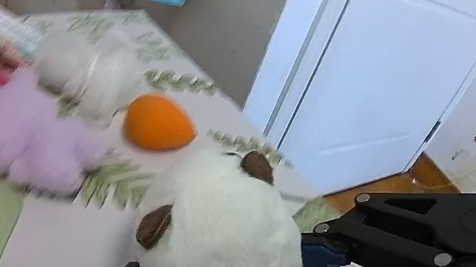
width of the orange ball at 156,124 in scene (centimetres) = 5.4
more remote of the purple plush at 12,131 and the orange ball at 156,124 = orange ball
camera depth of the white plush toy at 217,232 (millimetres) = 145
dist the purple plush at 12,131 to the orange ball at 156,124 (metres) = 0.101
